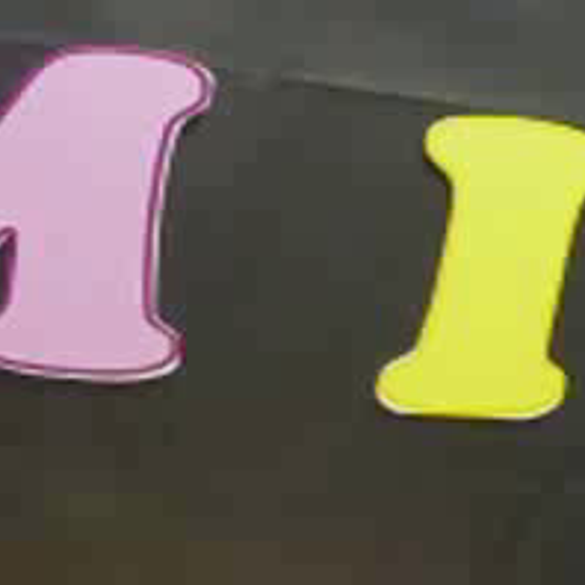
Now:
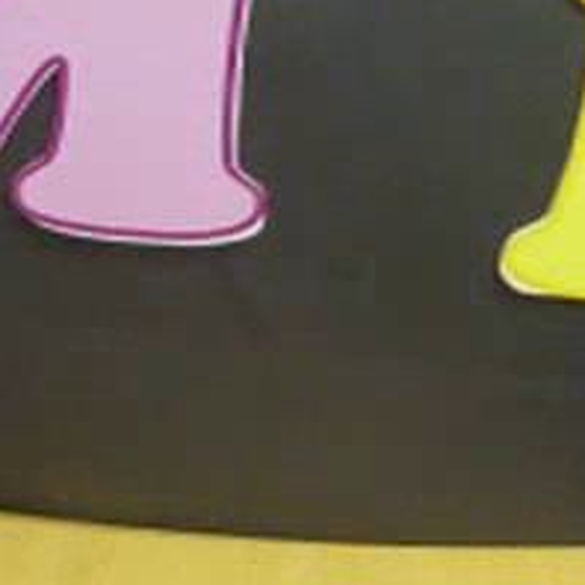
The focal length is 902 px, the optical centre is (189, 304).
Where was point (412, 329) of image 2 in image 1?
[304, 444]
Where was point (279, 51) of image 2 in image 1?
[188, 222]
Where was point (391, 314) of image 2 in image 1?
[286, 432]
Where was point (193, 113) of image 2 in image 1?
[119, 275]
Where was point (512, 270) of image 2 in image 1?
[387, 394]
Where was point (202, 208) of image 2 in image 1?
[127, 350]
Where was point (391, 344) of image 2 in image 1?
[285, 458]
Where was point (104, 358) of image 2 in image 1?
[46, 473]
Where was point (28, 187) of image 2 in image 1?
out of view
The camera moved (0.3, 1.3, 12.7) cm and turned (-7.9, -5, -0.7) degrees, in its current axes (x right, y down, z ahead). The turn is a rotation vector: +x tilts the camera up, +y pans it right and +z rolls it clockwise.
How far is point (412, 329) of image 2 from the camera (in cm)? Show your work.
Same point in image 1: (304, 444)
Lens distortion: too large to triangulate
Depth: about 60.3 cm
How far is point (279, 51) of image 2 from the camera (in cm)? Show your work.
Same point in image 1: (188, 222)
Lens distortion: too large to triangulate
Depth: about 53.0 cm
